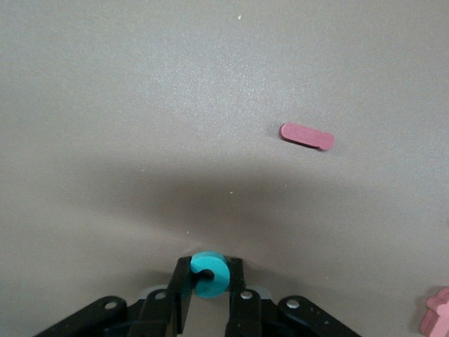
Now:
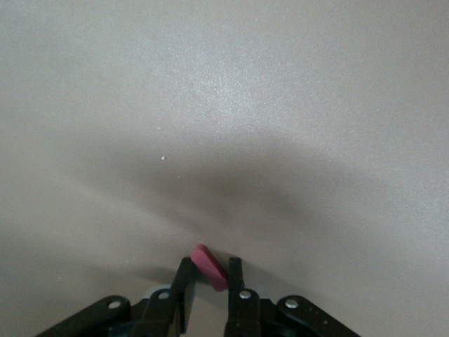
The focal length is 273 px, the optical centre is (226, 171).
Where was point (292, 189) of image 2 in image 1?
[379, 30]
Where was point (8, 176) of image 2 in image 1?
[77, 63]
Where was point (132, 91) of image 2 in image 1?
out of view
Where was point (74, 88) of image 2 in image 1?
out of view
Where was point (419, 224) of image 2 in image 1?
out of view
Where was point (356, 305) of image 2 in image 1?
out of view
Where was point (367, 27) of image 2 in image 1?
out of view
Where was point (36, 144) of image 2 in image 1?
[103, 23]
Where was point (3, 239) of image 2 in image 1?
[78, 135]
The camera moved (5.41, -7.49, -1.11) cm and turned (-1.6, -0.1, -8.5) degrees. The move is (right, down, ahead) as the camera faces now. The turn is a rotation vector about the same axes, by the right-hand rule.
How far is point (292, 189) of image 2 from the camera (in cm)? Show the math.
In image 1: (379, 30)
Lens distortion: small
Corrected for the turn = (379, 30) rotated by (1.6, 0.1, 8.5) degrees = (402, 45)
Shift in y = 45 - 189 = -144 px
Pixels from centre = 45 - 171 = -126 px
Depth = (focal length * move down - pixels from centre * move ahead) / shift = (273 * (-7.49) - (-126) * (-1.11)) / (-144) = (-2044.77 - 139.86) / (-144) = -2184.63 / (-144) = 15.2 cm
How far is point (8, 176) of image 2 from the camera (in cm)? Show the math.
In image 1: (77, 63)
Lens distortion: small
Corrected for the turn = (77, 63) rotated by (1.6, 0.1, 8.5) degrees = (94, 33)
Shift in y = 33 - 176 = -143 px
Pixels from centre = 33 - 171 = -138 px
Depth = (focal length * move down - pixels from centre * move ahead) / shift = (273 * (-7.49) - (-138) * (-1.11)) / (-143) = (-2044.77 - 153.18) / (-143) = -2197.95 / (-143) = 15.4 cm
